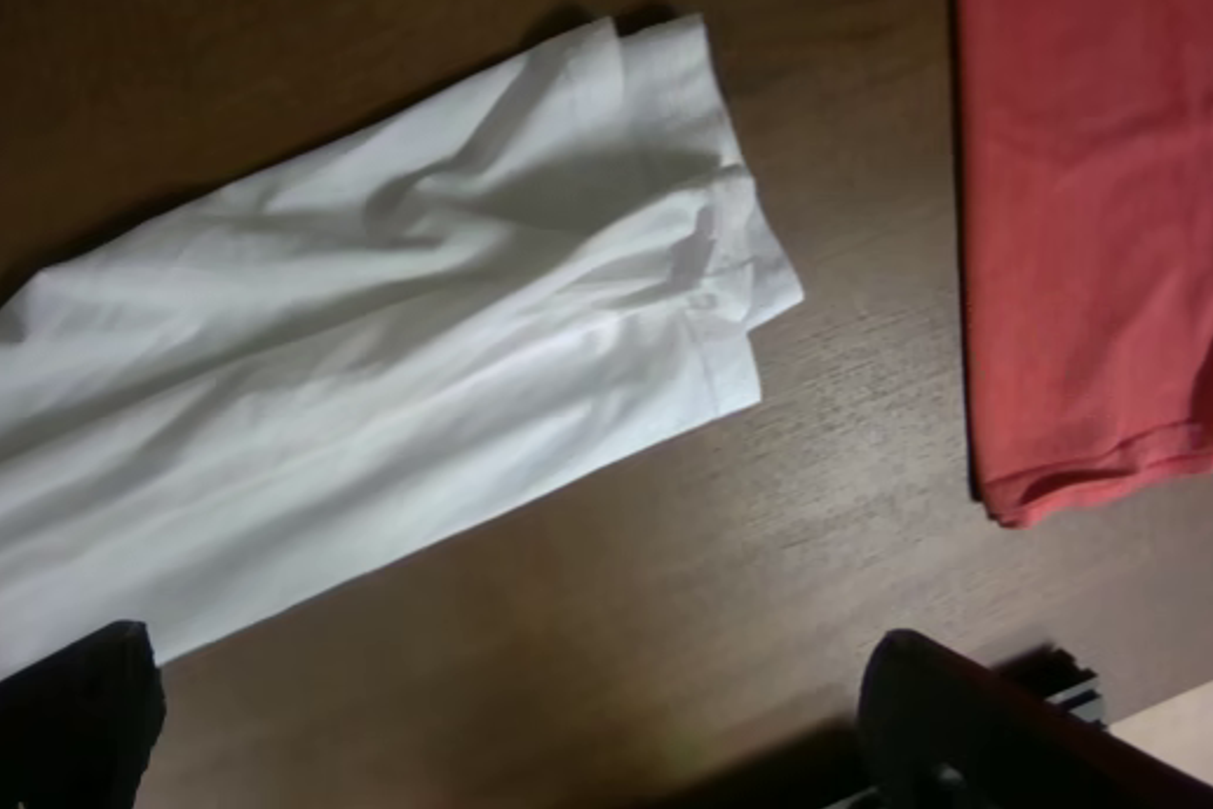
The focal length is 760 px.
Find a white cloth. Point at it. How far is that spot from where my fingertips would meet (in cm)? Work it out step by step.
Where the fingertips would meet: pixel (507, 666), depth ≈ 9.5 cm
White cloth: pixel (439, 315), depth ≈ 29.8 cm
Ahead = object depth − fingertip depth = 29.8 − 9.5 = 20.3 cm
Right of the fingertips ≈ -2.7 cm
Down from the fingertips ≈ -6.3 cm
Total distance = √(ahead² + right² + down²) = √(20.3² + (-2.7)² + (-6.3)²) = 21.4 cm
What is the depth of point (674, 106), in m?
0.285
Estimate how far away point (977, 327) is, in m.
0.322
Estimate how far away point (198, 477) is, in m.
0.301
